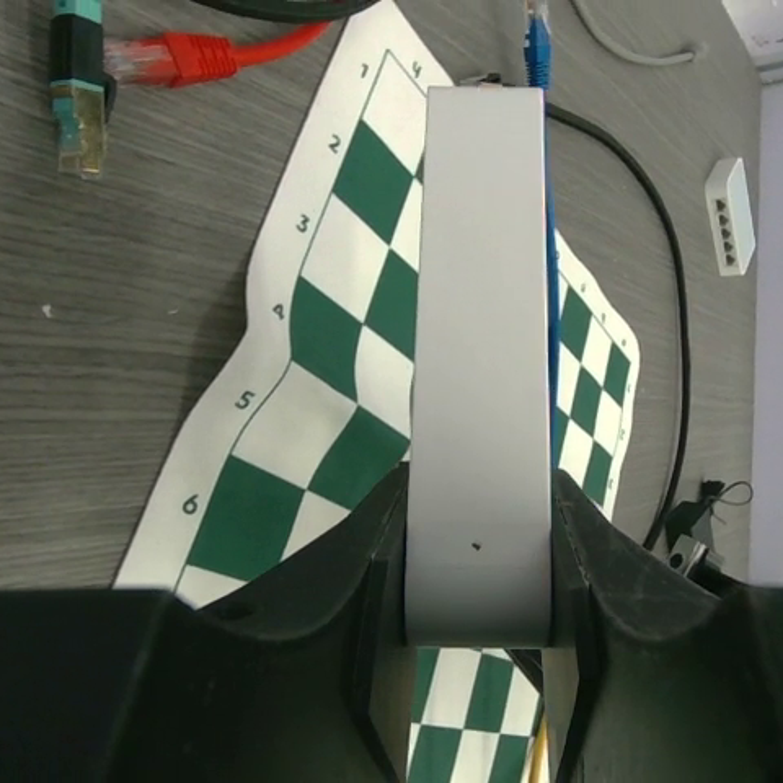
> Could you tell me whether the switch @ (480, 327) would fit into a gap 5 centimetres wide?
Yes.
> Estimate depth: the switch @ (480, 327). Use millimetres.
122 millimetres.
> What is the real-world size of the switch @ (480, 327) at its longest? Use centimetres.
10.2 centimetres.
